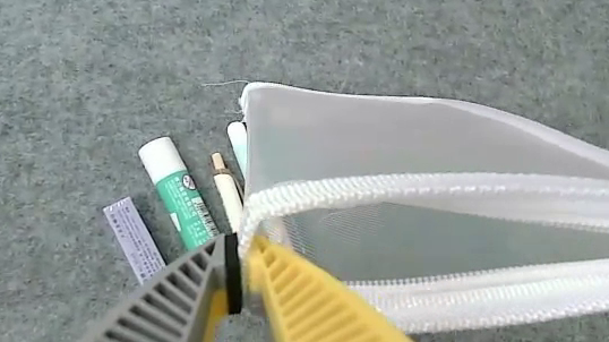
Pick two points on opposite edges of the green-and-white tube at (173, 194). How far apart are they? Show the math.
True size ~ 1.9 cm
Opposite edges: (162, 200), (193, 184)
Size in the image = sqrt((193 - 162)**2 + (200 - 184)**2) = 35 px
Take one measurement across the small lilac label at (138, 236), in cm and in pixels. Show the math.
True size ~ 1.6 cm
Opposite edges: (121, 246), (149, 231)
Size in the image = sqrt((149 - 121)**2 + (246 - 231)**2) = 32 px
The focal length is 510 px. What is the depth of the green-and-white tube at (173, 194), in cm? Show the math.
Distance = focal length * true size / size in the image = 510 * 1.9 / 35 = 27.7 cm
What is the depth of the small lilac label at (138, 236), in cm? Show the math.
Distance = focal length * true size / size in the image = 510 * 1.6 / 32 = 25.5 cm
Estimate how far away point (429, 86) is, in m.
0.348
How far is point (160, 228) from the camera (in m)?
0.283
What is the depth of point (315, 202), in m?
0.130
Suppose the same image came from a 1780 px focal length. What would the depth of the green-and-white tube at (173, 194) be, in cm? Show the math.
Distance = focal length * true size / size in the image = 1780 * 1.9 / 35 = 96.6 cm
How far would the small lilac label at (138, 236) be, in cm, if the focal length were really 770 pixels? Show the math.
Distance = focal length * true size / size in the image = 770 * 1.6 / 32 = 38.5 cm
